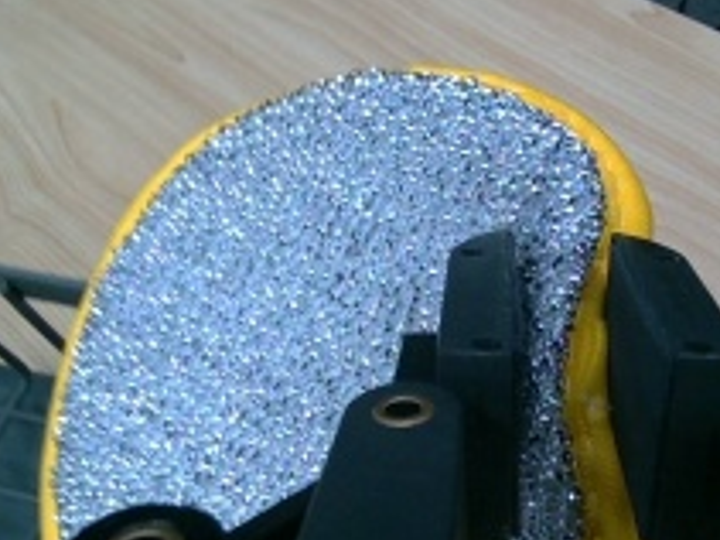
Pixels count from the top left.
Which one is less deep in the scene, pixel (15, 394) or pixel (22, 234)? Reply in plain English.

Of pixel (15, 394) and pixel (22, 234), nearest the camera position is pixel (15, 394).

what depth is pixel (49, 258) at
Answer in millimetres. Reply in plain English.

The z-distance from the camera to pixel (49, 258) is 324 mm.

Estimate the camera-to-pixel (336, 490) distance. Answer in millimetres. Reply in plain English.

The camera is separated from pixel (336, 490) by 62 mm.

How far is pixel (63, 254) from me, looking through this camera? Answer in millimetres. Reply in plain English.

Pixel (63, 254) is at a depth of 323 mm.

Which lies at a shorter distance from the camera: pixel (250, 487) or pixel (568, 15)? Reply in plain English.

In this photo, of pixel (250, 487) and pixel (568, 15), the one closer to the camera is pixel (250, 487).

